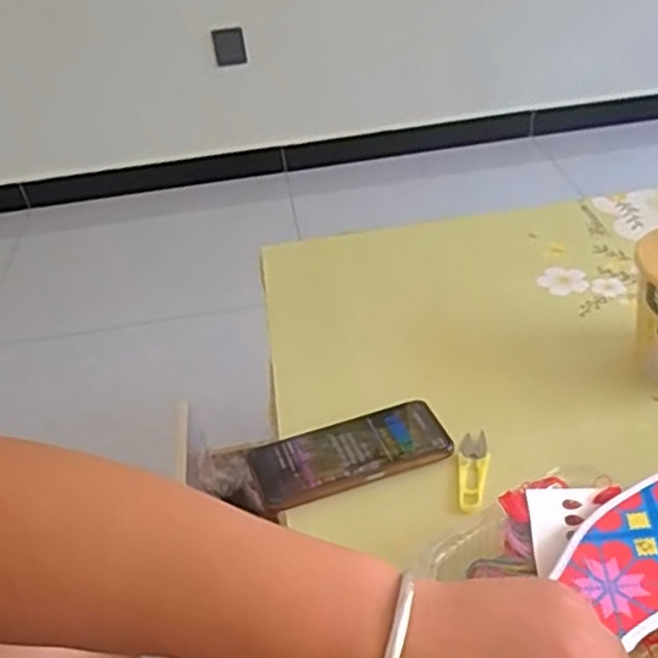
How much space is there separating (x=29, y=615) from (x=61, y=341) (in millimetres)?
1608

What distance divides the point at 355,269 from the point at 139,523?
26.38 inches

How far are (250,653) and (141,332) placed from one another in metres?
1.584

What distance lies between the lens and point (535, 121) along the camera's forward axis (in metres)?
2.581

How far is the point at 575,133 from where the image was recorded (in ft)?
8.629

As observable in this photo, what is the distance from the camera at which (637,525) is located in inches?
17.67

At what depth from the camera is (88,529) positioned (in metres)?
0.267

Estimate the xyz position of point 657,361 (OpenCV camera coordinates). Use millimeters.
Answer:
(290, 32, 647)

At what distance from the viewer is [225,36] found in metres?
2.335

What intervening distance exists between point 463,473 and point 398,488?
0.055m

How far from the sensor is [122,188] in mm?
2381

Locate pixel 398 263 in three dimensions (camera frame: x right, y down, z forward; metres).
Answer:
(0.084, -0.068, 0.909)

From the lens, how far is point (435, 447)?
0.606 meters

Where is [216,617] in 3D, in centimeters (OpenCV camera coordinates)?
(-4.1, 10.4, 25.4)

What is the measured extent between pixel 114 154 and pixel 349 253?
155.3cm

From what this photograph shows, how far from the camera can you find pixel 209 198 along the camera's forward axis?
2465 mm

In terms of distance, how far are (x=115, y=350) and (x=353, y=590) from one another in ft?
5.293

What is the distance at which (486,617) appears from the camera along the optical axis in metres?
0.245
